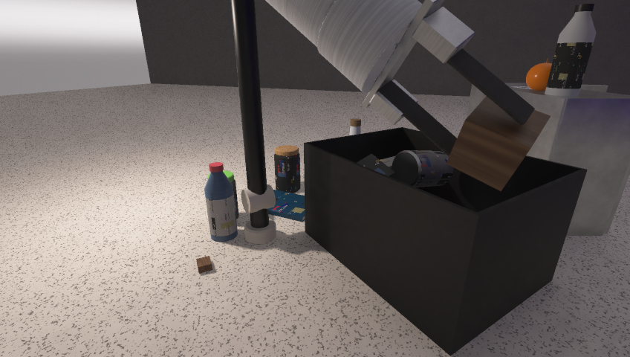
How far back from the lens is the jar seen at 287,169? Use centimeters.
94.2

Say the depth of the bottle seen at 220,204. Use centimeters.
69.0

Who is nearer to the camera, pixel 480,308 or the can seen at 422,168?
pixel 480,308

Depth check: which is nearer the camera, pixel 33,323 or pixel 467,312?
pixel 467,312

